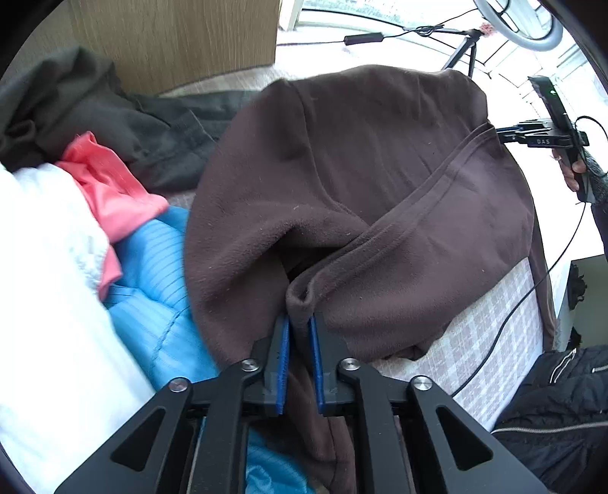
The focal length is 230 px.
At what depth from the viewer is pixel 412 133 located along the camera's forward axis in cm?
19.7

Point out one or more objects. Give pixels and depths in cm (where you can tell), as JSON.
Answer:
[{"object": "sky-blue garment", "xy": [152, 274]}, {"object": "fleece", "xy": [365, 182], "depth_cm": 17.7}, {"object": "panel", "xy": [175, 38]}]

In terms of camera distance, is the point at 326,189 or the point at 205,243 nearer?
the point at 205,243

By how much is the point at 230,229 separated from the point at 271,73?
0.780ft

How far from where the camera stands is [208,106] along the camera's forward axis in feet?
0.631

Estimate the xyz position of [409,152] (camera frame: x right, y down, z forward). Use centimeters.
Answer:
(10.7, -10.1, 19.3)

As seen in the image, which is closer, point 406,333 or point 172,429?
point 172,429

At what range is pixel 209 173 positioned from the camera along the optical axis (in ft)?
0.413

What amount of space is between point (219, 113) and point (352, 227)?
17.8 centimetres

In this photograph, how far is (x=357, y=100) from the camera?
0.568ft

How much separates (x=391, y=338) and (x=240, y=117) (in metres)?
0.179

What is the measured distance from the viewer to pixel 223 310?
10.9 centimetres

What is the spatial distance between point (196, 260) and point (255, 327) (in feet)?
0.148

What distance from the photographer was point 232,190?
0.423 feet

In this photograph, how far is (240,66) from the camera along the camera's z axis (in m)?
0.214

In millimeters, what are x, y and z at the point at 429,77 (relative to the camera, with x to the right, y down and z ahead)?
(167, -229, 197)

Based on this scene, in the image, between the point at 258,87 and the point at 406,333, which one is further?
the point at 258,87

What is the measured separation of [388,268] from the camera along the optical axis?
0.138 meters
